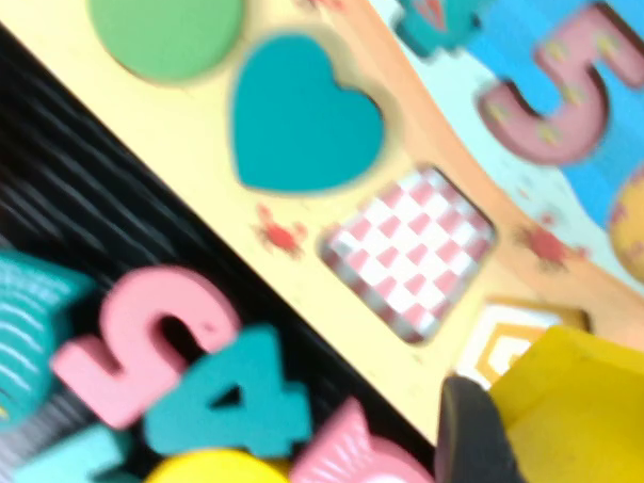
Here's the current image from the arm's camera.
The small flat yellow pentagon block near (x=585, y=416) and pixel (x=144, y=340) are 9.4 cm apart.
By my estimate, pixel (x=119, y=303) is 14.8 cm from the camera.
In camera coordinates, pixel (x=483, y=209) has a depth of 15.3 cm.
